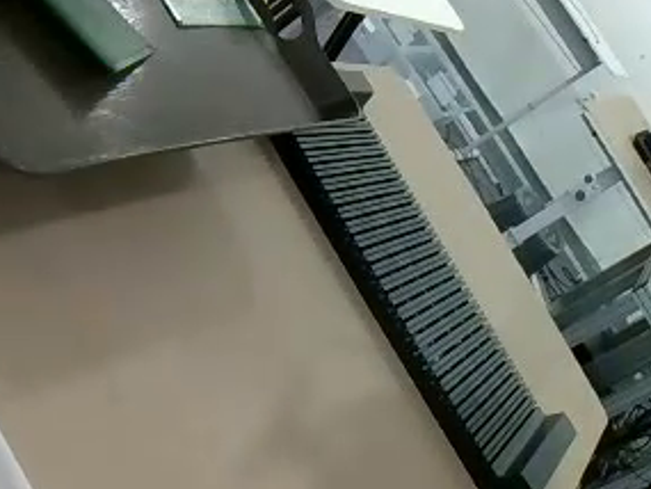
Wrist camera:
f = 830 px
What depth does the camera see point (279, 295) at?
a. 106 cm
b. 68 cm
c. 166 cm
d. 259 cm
b
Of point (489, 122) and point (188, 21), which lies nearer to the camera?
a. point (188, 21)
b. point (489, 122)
a
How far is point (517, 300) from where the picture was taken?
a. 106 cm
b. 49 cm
a
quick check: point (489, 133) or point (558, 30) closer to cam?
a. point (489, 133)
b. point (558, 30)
b
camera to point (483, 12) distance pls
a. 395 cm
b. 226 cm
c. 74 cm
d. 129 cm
a
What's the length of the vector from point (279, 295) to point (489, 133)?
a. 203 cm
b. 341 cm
b
